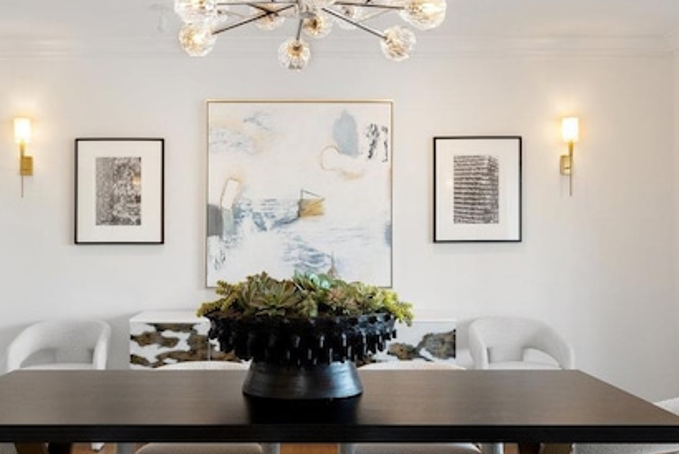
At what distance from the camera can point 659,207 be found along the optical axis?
4.89 meters

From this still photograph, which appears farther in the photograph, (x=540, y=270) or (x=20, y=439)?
(x=540, y=270)

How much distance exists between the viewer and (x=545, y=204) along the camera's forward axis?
15.9 ft

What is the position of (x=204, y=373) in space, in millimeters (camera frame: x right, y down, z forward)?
(-489, 531, 2623)

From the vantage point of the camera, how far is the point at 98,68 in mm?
4727

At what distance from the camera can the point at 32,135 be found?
15.4 ft

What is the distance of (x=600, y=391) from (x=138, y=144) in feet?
11.0

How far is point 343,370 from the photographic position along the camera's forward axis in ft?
7.03

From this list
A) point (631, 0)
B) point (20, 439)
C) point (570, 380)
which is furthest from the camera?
point (631, 0)

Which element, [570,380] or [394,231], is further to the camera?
[394,231]

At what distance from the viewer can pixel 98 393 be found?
2.18 meters

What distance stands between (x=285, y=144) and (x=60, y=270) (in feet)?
5.45

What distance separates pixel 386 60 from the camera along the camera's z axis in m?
4.83

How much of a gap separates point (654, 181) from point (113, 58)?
358cm

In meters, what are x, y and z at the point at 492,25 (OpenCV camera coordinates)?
(0.92, -1.21, 4.56)

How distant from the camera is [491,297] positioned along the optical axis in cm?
478

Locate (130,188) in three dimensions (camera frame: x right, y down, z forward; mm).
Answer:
(-1342, -248, 4679)

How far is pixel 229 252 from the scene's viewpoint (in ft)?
15.3

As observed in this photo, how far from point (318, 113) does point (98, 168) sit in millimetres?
1451

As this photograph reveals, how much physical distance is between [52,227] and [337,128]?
1.94 metres

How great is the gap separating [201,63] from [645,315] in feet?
10.8

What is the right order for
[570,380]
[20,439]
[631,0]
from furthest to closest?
[631,0]
[570,380]
[20,439]

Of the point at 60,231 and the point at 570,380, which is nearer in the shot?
the point at 570,380
